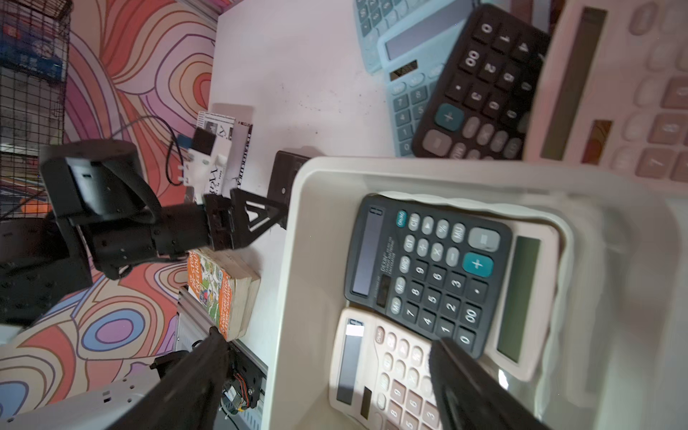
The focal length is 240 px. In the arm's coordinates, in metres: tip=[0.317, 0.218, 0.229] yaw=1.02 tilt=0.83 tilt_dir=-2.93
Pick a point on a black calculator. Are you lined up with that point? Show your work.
Black calculator: pixel (428, 256)
Going straight down, the gripper lands at: (441, 287)
Gap right in the image ≈ -0.011 m
Gap up in the image ≈ 0.027 m
Image right, in the arm's axes = (cos(yaw), sin(yaw)) = (cos(1.02), sin(1.02)) = (0.523, 0.852)
Image up, in the arm's axes = (-sin(yaw), cos(yaw)) = (-0.852, 0.523)
Move = gap right * image right + gap up * image up = -0.011 * (0.523, 0.852) + 0.027 * (-0.852, 0.523) = (-0.029, 0.005) m
Goal = tip + move = (0.317, 0.218) + (-0.029, 0.005) = (0.288, 0.223) m
Length of the move = sqrt((-0.029)^2 + 0.005^2) = 0.029 m
Lined up (within 0.02 m)? 0.029 >= 0.02, so no
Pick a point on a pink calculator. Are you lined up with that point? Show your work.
Pink calculator: pixel (610, 106)
Going straight down, the gripper lands at: (441, 287)
Gap right in the image ≈ 0.118 m
Gap up in the image ≈ 0.132 m
Image right, in the arm's axes = (cos(yaw), sin(yaw)) = (cos(1.02), sin(1.02)) = (0.523, 0.852)
Image up, in the arm's axes = (-sin(yaw), cos(yaw)) = (-0.852, 0.523)
Move = gap right * image right + gap up * image up = 0.118 * (0.523, 0.852) + 0.132 * (-0.852, 0.523) = (-0.051, 0.170) m
Goal = tip + move = (0.317, 0.218) + (-0.051, 0.170) = (0.266, 0.388) m
Length of the move = sqrt((-0.051)^2 + 0.170^2) = 0.177 m
Lined up (within 0.02 m)? 0.177 >= 0.02, so no
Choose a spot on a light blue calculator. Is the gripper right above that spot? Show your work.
Light blue calculator: pixel (414, 48)
Going straight down, the gripper lands at: (441, 287)
Gap right in the image ≈ -0.023 m
Gap up in the image ≈ 0.248 m
Image right, in the arm's axes = (cos(yaw), sin(yaw)) = (cos(1.02), sin(1.02)) = (0.523, 0.852)
Image up, in the arm's axes = (-sin(yaw), cos(yaw)) = (-0.852, 0.523)
Move = gap right * image right + gap up * image up = -0.023 * (0.523, 0.852) + 0.248 * (-0.852, 0.523) = (-0.223, 0.110) m
Goal = tip + move = (0.317, 0.218) + (-0.223, 0.110) = (0.094, 0.328) m
Length of the move = sqrt((-0.223)^2 + 0.110^2) = 0.249 m
Lined up (within 0.02 m)? 0.249 >= 0.02, so no
